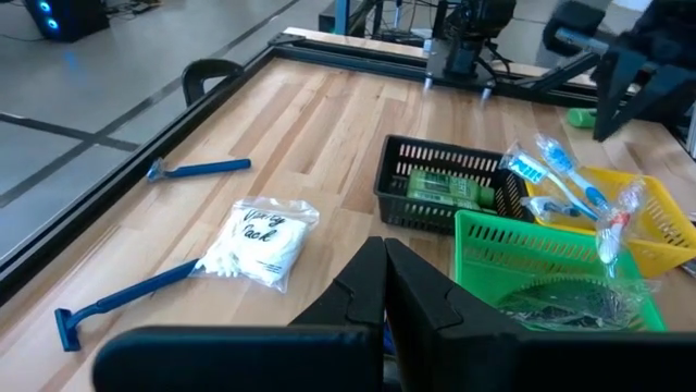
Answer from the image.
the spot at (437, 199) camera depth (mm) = 382
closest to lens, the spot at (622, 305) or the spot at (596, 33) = spot at (622, 305)
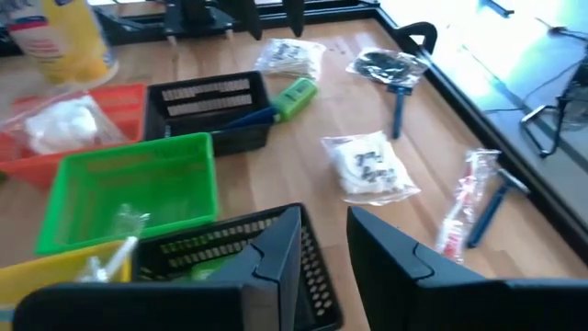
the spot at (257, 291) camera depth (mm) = 40
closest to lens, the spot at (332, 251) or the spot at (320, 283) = spot at (320, 283)
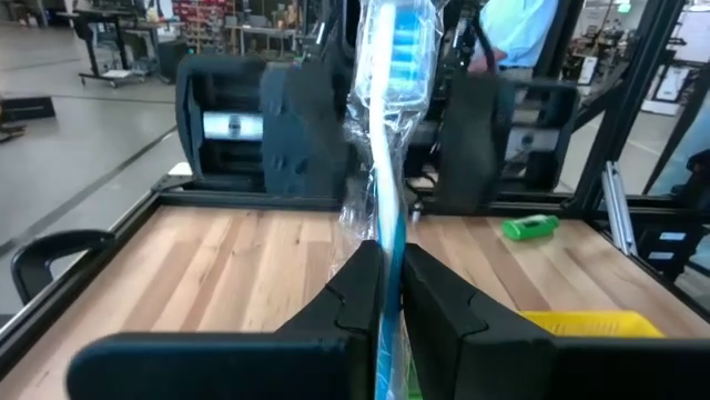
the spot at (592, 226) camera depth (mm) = 625
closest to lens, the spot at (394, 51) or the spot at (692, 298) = spot at (394, 51)
